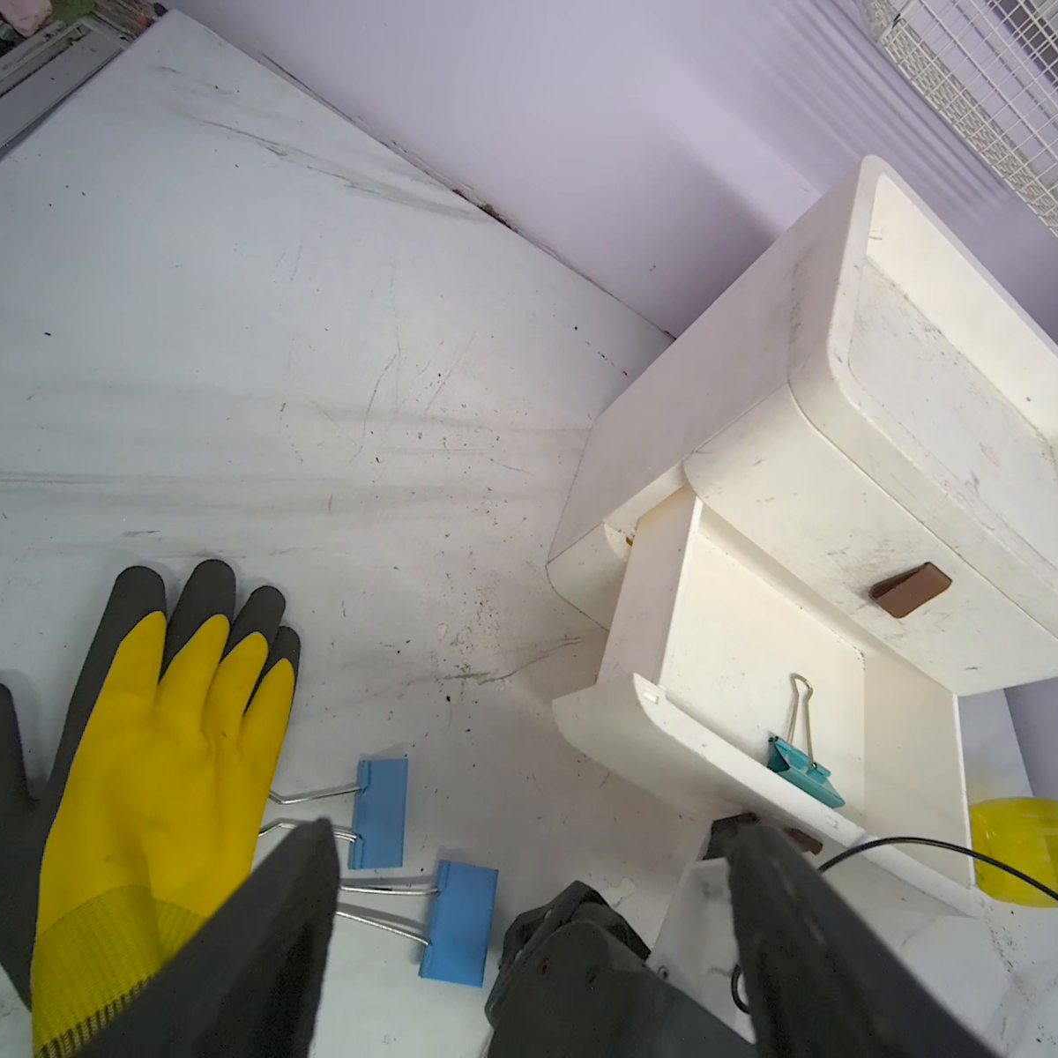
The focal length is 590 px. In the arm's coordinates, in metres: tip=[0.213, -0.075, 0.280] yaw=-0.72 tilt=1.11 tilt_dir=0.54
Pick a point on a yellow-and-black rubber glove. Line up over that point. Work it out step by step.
Yellow-and-black rubber glove: at (95, 868)
Spot straight below the gripper: (259, 893)
Error right in the image ≈ -0.069 m
Error up in the image ≈ 0.007 m
Image right, in the arm's axes = (cos(yaw), sin(yaw)) = (cos(-0.72), sin(-0.72)) = (0.752, -0.659)
Image up, in the arm's axes = (-sin(yaw), cos(yaw)) = (0.659, 0.752)
Move = error right · image right + error up · image up = -0.069 · (0.752, -0.659) + 0.007 · (0.659, 0.752) = (-0.047, 0.051) m
Target = tip + move = (0.213, -0.075) + (-0.047, 0.051) = (0.166, -0.024) m
Length of the move = √((-0.047)² + 0.051²) = 0.069 m
Already lined up (within 0.02 m)? 0.069 ≥ 0.02, so no
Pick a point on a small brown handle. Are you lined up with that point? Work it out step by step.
Small brown handle: at (901, 592)
Spot straight below the gripper: (259, 893)
Error right in the image ≈ 0.276 m
Error up in the image ≈ 0.136 m
Image right, in the arm's axes = (cos(yaw), sin(yaw)) = (cos(-0.72), sin(-0.72)) = (0.752, -0.659)
Image up, in the arm's axes = (-sin(yaw), cos(yaw)) = (0.659, 0.752)
Move = error right · image right + error up · image up = 0.276 · (0.752, -0.659) + 0.136 · (0.659, 0.752) = (0.297, -0.080) m
Target = tip + move = (0.213, -0.075) + (0.297, -0.080) = (0.510, -0.155) m
Length of the move = √(0.297² + (-0.080)²) = 0.308 m
Lined up (within 0.02 m)? 0.308 ≥ 0.02, so no
